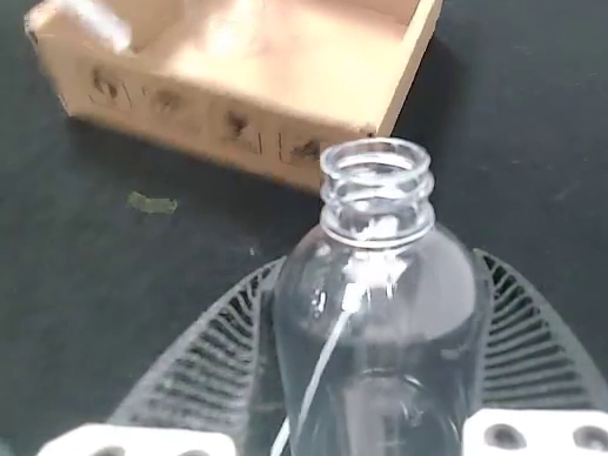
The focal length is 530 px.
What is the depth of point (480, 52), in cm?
30.9
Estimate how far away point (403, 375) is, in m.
0.097
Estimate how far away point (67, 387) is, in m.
0.185
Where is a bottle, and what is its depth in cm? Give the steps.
Pixel: (382, 295)
Edge pixels: (274, 304), (487, 304)
Span in the image = 487 - 274 = 213 px
Actual span: about 4.2 cm
Depth = focal length * actual span / span in the image = 530 * 4.2 / 213 = 10.5 cm
